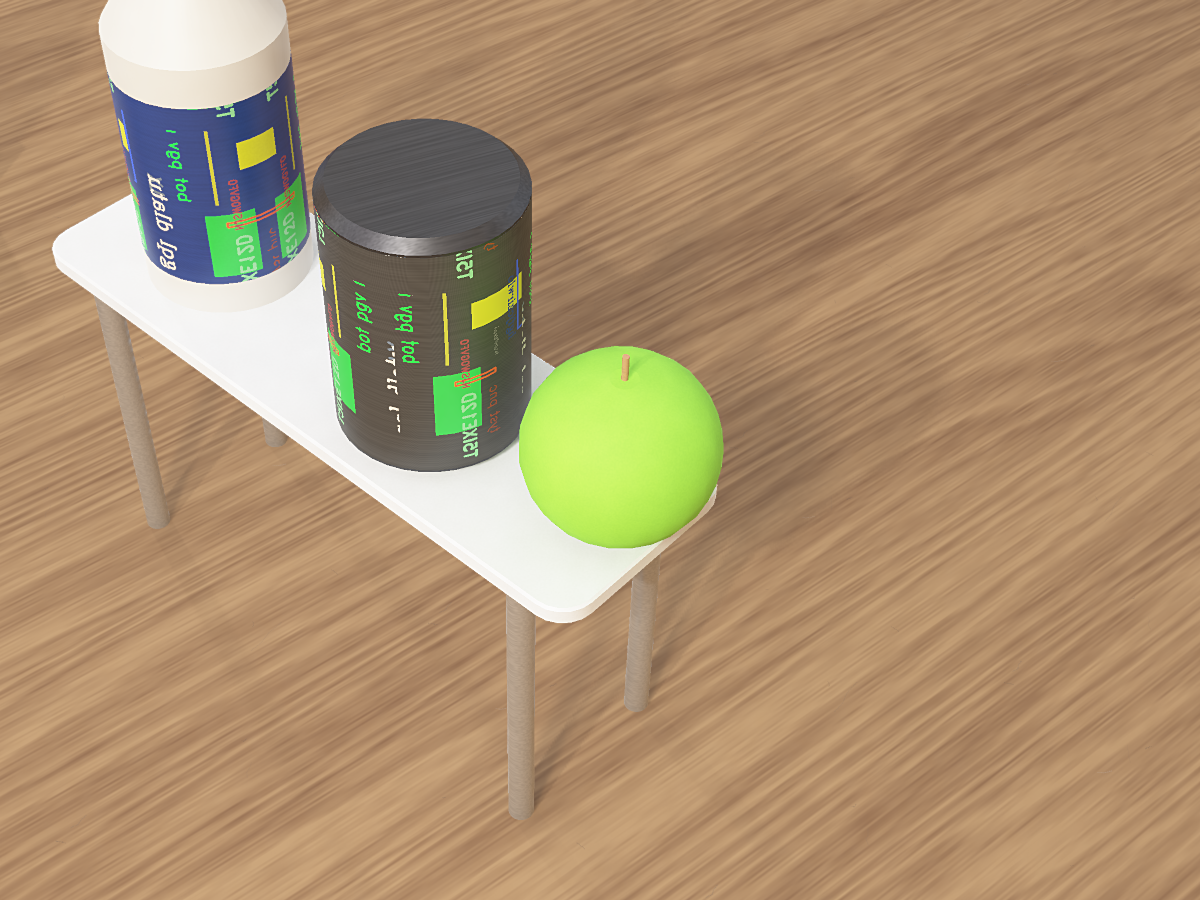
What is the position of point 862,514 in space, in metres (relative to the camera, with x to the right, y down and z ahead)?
(0.128, 0.031, 0.844)

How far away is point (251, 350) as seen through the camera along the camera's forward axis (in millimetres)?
680

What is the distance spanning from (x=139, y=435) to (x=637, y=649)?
0.25 meters

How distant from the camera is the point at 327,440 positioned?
64.8cm

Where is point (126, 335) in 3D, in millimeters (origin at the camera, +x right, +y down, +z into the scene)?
(-202, -49, 739)

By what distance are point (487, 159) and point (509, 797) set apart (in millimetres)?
271

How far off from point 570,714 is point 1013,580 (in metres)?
0.22

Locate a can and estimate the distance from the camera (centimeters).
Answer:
[427, 291], 57.0 centimeters

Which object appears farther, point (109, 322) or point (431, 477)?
point (109, 322)

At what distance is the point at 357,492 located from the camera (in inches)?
33.21

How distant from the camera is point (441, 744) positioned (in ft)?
2.44

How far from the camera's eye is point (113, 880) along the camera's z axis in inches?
27.30

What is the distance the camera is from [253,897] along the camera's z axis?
2.265 feet

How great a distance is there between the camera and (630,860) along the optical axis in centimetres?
70.7

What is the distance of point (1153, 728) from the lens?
2.496 feet

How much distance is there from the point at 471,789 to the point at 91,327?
356 mm

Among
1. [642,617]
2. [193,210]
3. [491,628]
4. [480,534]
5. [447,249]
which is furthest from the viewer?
[491,628]

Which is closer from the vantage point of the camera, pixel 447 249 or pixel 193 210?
pixel 447 249
